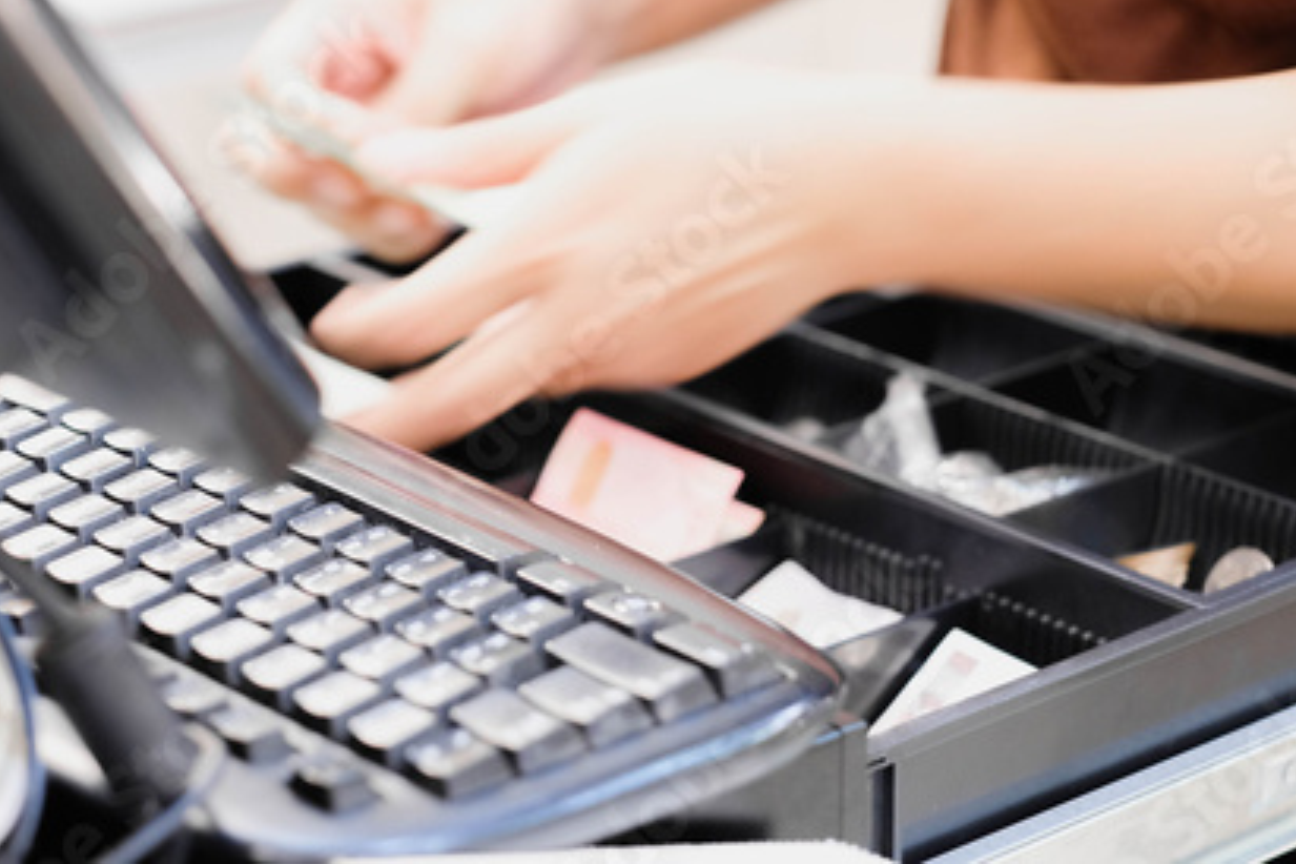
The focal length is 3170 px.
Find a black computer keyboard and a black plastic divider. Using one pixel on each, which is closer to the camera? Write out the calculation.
Black computer keyboard: at (386, 638), depth: about 69.9 cm
Black plastic divider: at (840, 515), depth: about 86.7 cm
Depths: 69.9 < 86.7
Closer: black computer keyboard
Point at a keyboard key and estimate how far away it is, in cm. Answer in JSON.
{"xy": [635, 670], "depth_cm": 69.3}
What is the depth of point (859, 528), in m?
0.86
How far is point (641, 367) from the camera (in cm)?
89.9
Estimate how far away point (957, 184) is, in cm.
87.8
